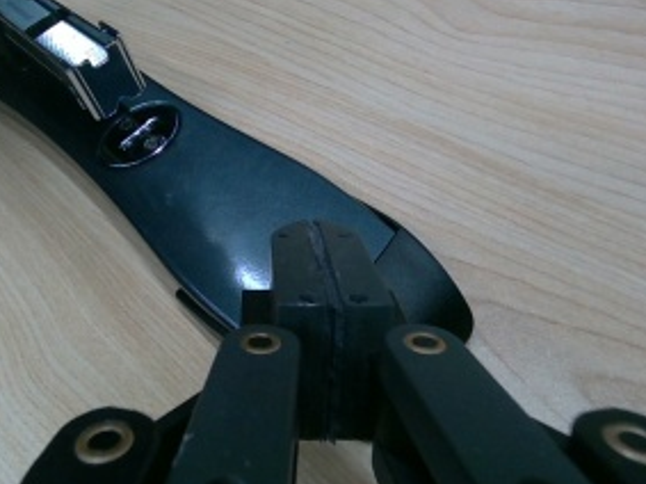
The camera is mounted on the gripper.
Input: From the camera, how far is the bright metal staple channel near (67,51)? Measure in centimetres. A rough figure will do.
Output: Maybe 13 centimetres.
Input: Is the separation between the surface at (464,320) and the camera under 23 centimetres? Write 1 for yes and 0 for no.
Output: 1
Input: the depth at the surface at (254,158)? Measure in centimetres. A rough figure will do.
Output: Somewhere near 14 centimetres.
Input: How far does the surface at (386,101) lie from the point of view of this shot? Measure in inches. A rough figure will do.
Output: Roughly 7 inches.
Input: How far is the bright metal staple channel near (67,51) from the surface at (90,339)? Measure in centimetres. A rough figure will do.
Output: Best guess: 8 centimetres.
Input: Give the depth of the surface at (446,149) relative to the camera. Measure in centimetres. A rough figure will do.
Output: About 15 centimetres from the camera.
